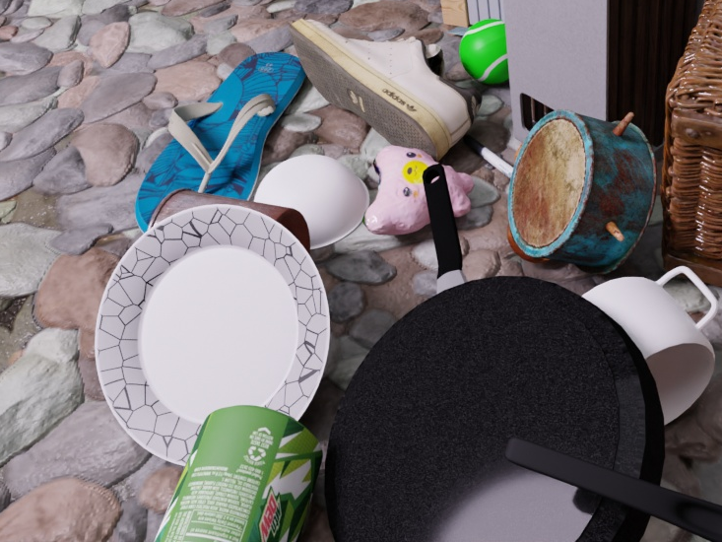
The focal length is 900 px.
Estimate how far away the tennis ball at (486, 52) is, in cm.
91.5
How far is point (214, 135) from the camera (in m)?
0.859
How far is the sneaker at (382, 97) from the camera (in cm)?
89.2
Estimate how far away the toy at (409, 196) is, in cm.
78.5
